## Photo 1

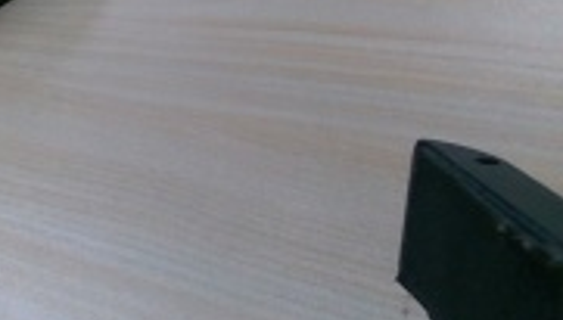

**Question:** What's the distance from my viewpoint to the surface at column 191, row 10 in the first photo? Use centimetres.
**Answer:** ~21.8cm.

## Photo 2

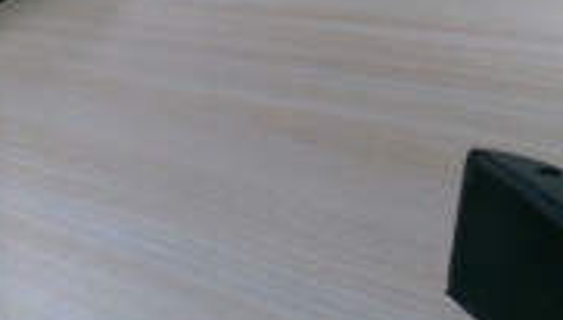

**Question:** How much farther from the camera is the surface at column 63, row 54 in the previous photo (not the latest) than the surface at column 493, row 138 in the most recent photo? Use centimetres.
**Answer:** 3.3cm.

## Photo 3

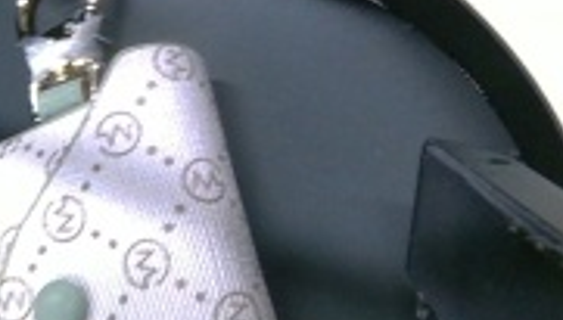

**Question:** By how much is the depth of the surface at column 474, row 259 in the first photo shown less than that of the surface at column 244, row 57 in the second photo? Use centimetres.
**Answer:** 10.9cm.

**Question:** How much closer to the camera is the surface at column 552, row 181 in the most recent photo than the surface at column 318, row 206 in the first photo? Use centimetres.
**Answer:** 7.7cm.

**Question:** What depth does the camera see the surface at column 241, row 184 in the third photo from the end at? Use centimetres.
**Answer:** ~18.0cm.

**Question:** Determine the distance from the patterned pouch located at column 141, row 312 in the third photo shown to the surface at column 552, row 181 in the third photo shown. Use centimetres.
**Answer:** ~6.5cm.

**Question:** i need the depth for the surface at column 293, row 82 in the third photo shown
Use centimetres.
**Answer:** ~14.2cm.

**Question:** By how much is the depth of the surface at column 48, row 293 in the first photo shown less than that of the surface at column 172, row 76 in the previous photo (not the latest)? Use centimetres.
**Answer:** 3.1cm.

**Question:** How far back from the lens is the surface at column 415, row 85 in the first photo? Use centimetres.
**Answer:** ~19.5cm.

